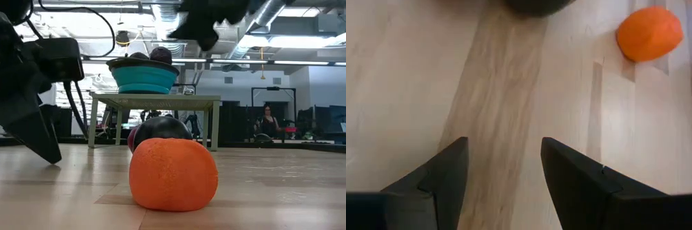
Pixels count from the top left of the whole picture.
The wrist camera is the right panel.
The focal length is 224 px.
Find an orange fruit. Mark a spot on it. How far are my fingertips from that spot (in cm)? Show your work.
Where the fingertips would meet: pixel (508, 147), depth ≈ 11.0 cm
Orange fruit: pixel (649, 33), depth ≈ 16.3 cm
Ahead = object depth − fingertip depth = 16.3 − 11.0 = 5.3 cm
Right of the fingertips ≈ 10.9 cm
Down from the fingertips ≈ -7.4 cm
Distance = √(ahead² + right² + down²) = √(5.3² + 10.9² + (-7.4)²) = 14.2 cm
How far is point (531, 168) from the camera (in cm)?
12.7
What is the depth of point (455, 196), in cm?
7.9
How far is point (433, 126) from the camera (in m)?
0.112
